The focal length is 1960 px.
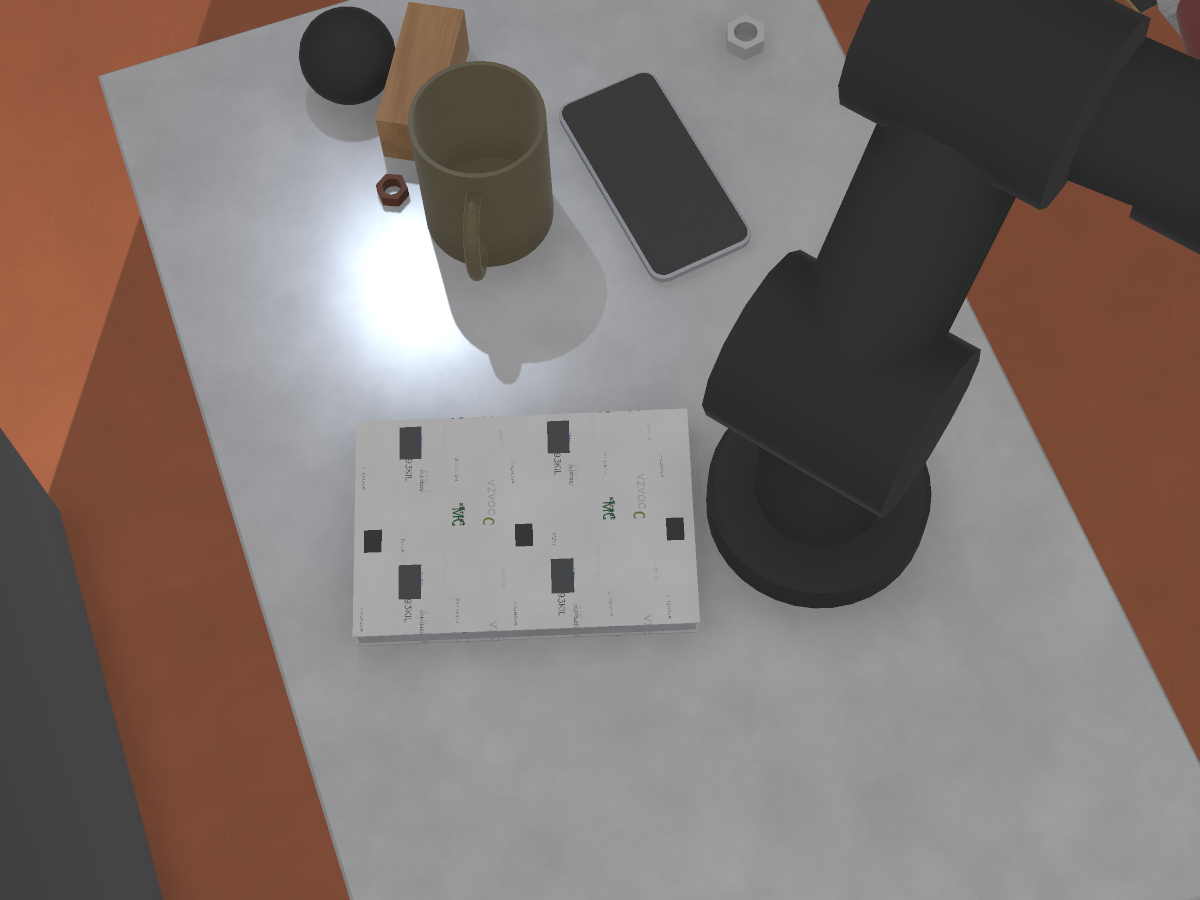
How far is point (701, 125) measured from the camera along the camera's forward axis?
53.55 inches

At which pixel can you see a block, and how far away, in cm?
(415, 62), 133.3 cm

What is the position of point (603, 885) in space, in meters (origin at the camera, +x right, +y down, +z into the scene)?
(0.002, 0.255, 1.145)

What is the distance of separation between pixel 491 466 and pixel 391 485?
64mm

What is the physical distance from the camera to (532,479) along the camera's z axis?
1.23 metres

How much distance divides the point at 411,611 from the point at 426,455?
0.10 metres

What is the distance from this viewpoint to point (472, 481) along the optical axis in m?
1.23

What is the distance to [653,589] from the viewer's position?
1.20 meters

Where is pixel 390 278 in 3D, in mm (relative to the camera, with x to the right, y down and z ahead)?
(-141, -115, 1315)

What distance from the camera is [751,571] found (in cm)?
119.4

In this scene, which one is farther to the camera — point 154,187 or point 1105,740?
point 154,187

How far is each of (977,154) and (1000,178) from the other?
0.02 m

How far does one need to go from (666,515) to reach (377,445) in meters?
0.19

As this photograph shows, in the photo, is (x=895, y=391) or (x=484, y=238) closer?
(x=895, y=391)

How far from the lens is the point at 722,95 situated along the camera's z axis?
1.37 m

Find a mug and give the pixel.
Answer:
[482, 138]

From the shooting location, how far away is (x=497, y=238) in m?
1.28

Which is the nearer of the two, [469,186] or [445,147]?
[469,186]

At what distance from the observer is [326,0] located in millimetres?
2217
